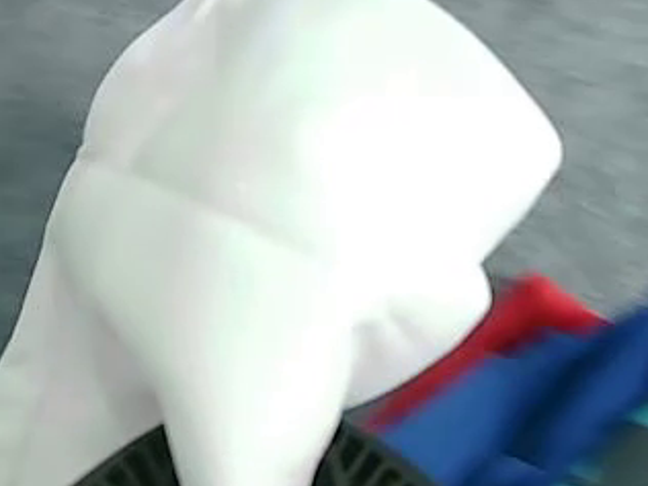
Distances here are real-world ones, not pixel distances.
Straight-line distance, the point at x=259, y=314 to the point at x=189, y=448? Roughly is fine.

2cm.

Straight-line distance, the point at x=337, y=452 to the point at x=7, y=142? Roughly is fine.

20cm.

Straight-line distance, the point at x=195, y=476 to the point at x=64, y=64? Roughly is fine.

21cm.

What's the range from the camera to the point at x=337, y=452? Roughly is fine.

12cm.

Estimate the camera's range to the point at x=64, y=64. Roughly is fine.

30cm.

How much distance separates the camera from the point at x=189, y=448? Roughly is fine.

12cm.

